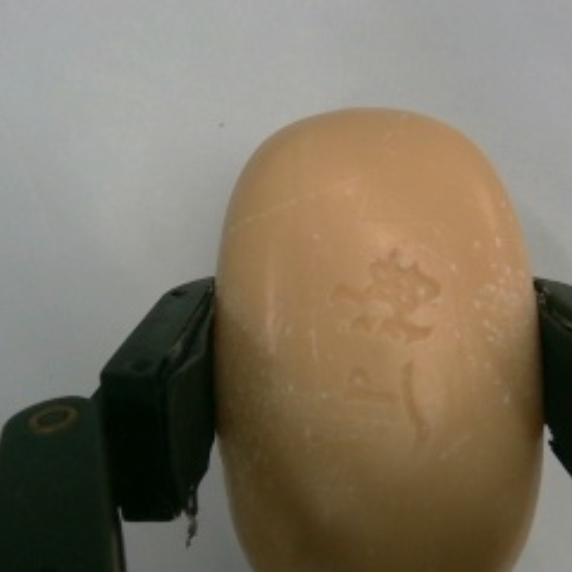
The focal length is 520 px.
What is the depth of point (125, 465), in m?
0.07
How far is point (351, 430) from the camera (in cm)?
6.8
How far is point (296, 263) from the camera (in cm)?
7.3
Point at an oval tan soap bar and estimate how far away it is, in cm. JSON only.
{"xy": [377, 375], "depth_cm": 6.9}
